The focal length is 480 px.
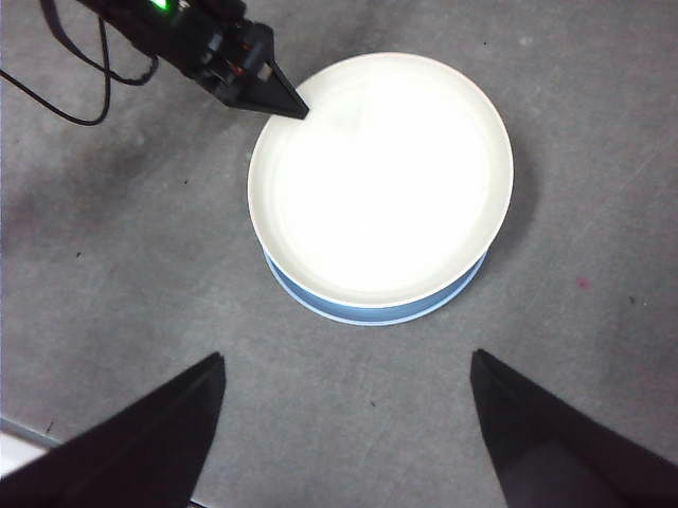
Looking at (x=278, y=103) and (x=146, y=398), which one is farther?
(x=278, y=103)

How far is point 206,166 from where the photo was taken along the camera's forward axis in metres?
0.477

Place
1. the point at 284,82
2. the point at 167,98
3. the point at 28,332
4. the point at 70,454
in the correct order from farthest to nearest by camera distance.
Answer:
the point at 167,98 → the point at 28,332 → the point at 284,82 → the point at 70,454

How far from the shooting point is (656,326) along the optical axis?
1.192 feet

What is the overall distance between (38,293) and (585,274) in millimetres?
483

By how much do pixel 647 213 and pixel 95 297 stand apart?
1.596 ft

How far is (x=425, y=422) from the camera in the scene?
1.173 feet

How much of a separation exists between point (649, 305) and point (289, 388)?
0.943 feet

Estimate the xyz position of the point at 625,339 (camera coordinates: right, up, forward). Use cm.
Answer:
(21.0, -6.5, 36.2)

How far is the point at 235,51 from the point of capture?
353mm

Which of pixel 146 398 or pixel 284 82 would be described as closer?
pixel 146 398

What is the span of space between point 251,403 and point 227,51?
0.270m

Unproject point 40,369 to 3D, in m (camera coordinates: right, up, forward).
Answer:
(-0.266, -0.102, 0.416)

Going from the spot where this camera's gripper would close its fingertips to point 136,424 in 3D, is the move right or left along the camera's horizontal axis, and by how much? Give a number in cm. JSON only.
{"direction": "left", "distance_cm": 3.9}

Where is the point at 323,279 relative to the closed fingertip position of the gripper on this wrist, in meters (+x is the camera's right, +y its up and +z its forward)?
(-0.020, 0.008, 0.253)

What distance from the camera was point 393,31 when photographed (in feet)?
1.718

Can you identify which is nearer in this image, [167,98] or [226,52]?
[226,52]

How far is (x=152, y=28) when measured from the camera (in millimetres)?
333

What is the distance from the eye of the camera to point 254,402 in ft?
1.245

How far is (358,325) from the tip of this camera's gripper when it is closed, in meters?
0.271

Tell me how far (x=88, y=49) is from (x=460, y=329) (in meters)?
0.541

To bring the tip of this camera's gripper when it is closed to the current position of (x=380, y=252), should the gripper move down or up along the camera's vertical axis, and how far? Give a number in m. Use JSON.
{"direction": "up", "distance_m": 0.030}

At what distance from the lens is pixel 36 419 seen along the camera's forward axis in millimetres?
398

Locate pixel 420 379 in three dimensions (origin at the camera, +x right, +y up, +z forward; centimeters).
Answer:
(5.6, -9.8, 37.0)

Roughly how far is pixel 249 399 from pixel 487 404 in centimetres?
30.6

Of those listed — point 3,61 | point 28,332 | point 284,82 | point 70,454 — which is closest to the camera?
point 70,454

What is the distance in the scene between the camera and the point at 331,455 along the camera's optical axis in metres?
0.356
